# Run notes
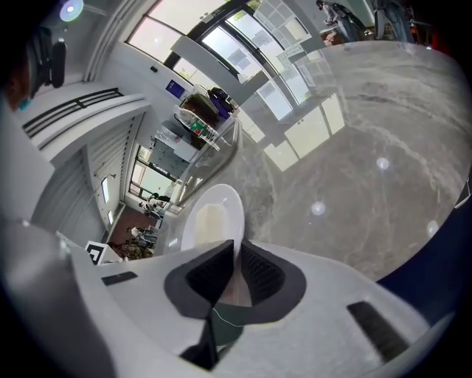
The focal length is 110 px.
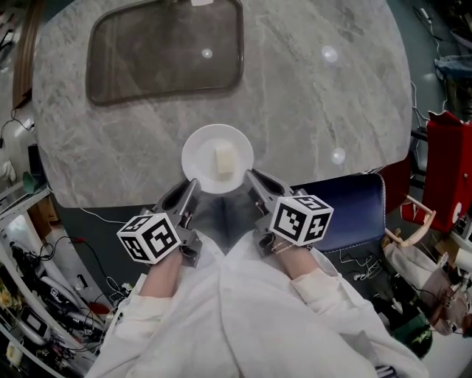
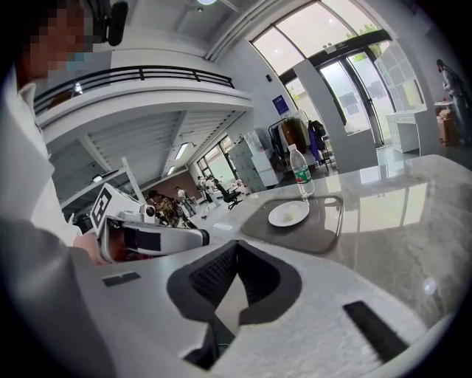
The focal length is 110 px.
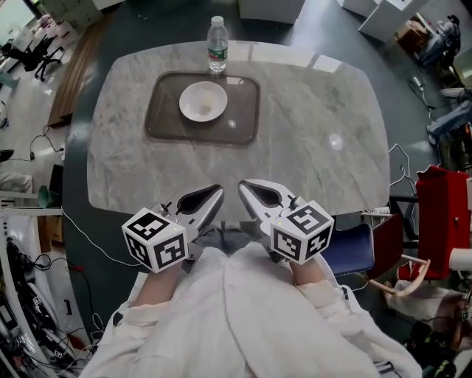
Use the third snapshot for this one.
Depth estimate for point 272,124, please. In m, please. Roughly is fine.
2.69
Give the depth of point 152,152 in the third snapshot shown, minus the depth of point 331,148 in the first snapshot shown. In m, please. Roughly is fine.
2.80
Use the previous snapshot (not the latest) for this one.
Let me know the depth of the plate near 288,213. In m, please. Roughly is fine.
0.39
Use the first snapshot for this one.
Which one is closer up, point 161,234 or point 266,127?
point 266,127
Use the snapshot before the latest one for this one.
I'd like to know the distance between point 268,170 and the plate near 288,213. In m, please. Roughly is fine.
2.68
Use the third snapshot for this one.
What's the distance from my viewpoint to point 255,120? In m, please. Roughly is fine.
3.08
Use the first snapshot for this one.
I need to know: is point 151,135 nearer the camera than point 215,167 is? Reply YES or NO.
NO
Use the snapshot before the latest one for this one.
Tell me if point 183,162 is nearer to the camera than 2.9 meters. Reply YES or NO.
NO
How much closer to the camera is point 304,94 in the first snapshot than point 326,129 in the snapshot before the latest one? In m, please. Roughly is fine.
0.99
